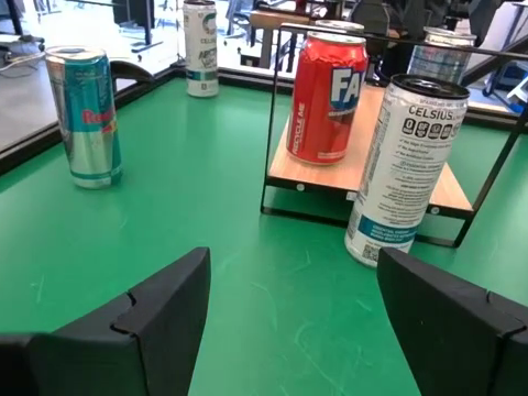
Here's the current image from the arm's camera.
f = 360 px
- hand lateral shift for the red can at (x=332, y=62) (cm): right 5.1
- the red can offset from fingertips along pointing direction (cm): 23.4
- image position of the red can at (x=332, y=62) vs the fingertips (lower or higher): higher
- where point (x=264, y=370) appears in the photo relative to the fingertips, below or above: below
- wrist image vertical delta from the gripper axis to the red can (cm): up 6.4
